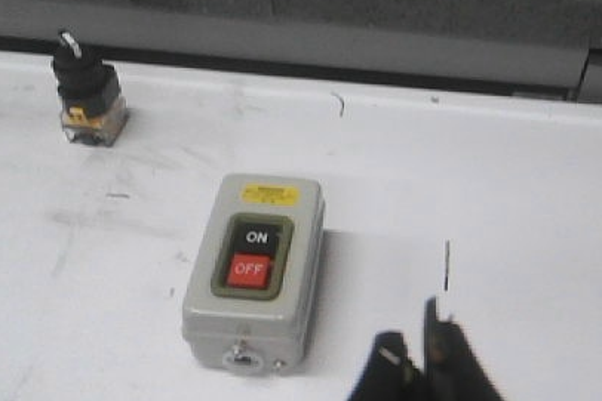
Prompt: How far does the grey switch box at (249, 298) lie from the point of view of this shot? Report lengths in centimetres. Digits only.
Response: 35

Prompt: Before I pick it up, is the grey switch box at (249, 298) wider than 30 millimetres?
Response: Yep.

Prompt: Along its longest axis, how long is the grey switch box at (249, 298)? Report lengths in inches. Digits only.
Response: 4

